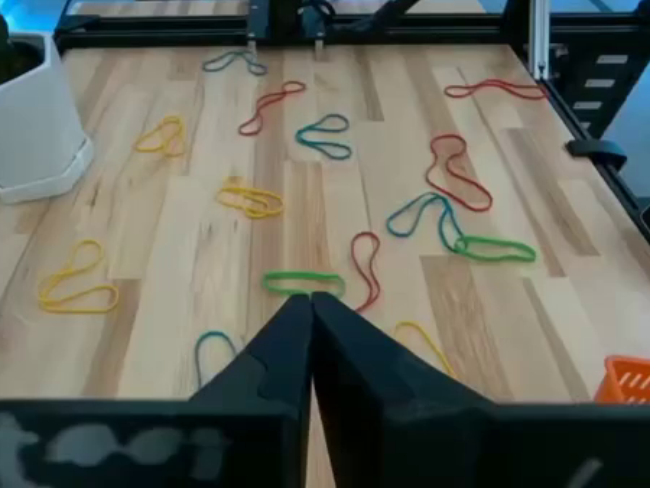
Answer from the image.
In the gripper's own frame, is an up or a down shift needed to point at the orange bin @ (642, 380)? down
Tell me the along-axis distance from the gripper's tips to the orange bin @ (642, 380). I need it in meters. 0.170 m
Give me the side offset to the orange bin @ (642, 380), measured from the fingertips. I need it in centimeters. right by 24.5 cm
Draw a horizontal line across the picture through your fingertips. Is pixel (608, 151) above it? yes
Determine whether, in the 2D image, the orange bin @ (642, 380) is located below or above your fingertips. below
